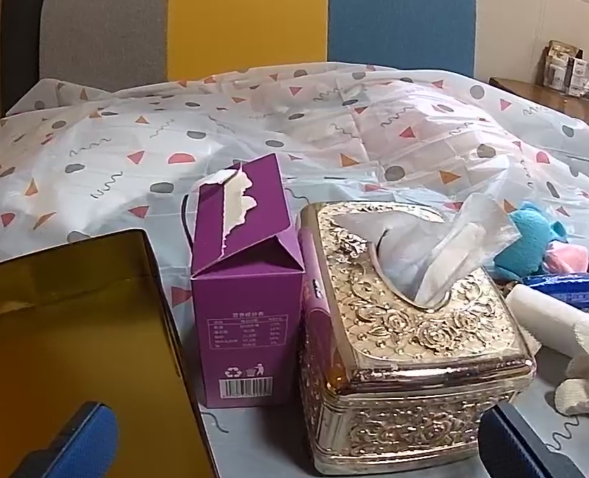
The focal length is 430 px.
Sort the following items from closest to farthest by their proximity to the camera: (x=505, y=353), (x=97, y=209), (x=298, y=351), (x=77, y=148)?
(x=505, y=353) < (x=298, y=351) < (x=97, y=209) < (x=77, y=148)

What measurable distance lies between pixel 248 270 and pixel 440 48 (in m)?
0.955

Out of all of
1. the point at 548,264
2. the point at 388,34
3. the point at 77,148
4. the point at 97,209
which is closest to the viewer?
the point at 548,264

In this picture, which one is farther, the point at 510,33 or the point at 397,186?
the point at 510,33

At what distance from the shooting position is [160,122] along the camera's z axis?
661mm

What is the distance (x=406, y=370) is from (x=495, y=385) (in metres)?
0.053

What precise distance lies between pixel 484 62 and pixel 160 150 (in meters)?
1.121

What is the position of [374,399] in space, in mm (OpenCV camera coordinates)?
(37, 75, 190)

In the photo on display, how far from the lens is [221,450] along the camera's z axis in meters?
0.249

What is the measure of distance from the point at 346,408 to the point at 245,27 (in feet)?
3.094

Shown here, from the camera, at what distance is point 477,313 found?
22.0cm

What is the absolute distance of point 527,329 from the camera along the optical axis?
1.019ft

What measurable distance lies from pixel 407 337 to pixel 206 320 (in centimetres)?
10.6

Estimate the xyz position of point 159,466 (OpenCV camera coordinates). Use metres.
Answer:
(-0.085, 0.140, 0.233)

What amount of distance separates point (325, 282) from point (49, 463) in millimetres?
187

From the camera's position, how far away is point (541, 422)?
0.868 feet

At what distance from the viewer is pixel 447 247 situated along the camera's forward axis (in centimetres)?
22.5

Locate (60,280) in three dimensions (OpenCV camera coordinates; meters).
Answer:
(-0.213, 0.034, 0.351)

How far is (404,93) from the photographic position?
739mm

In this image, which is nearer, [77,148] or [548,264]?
[548,264]

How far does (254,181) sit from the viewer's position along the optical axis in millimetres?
259

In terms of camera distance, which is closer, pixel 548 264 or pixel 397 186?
pixel 548 264

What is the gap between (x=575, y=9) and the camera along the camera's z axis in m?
1.108
